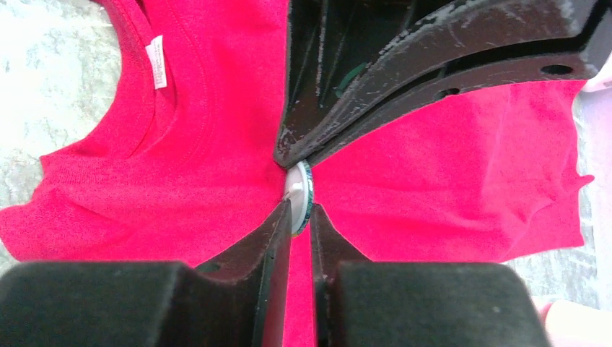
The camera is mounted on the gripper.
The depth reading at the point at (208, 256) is 7.5 inches.
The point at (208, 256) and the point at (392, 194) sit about 6.2 inches from each other.
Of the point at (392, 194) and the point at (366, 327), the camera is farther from the point at (392, 194).
